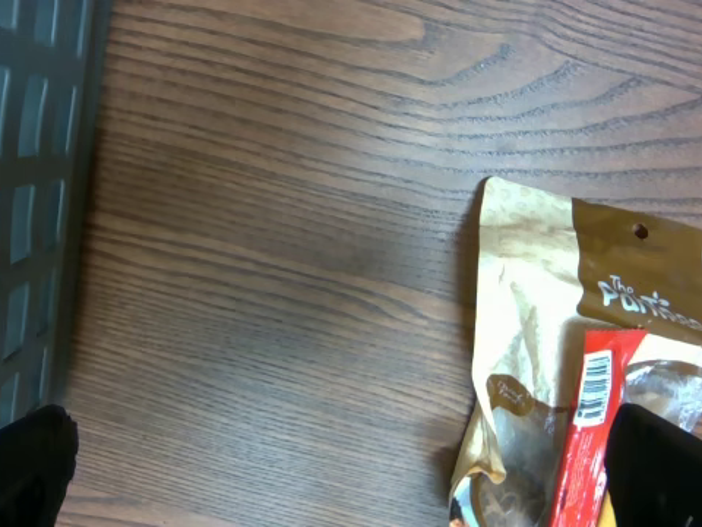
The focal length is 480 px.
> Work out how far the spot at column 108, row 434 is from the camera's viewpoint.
10.2 in.
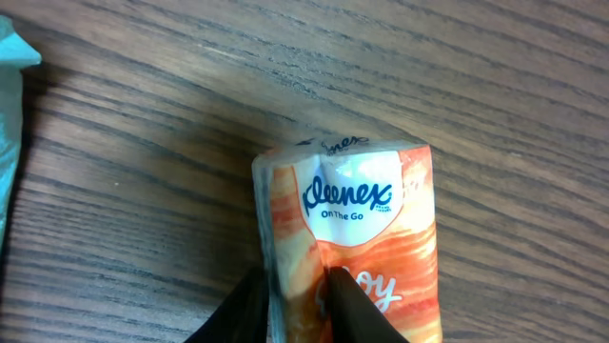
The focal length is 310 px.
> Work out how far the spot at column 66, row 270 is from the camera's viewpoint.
3.7 in.
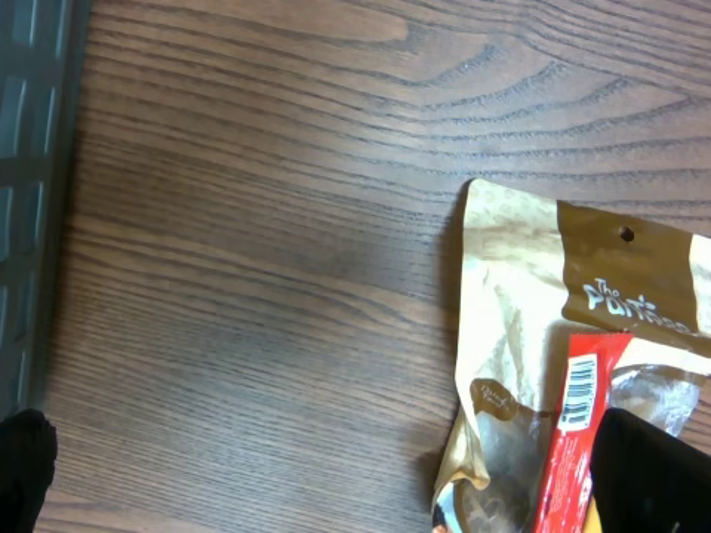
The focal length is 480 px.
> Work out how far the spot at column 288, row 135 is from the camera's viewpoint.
8.9 in.
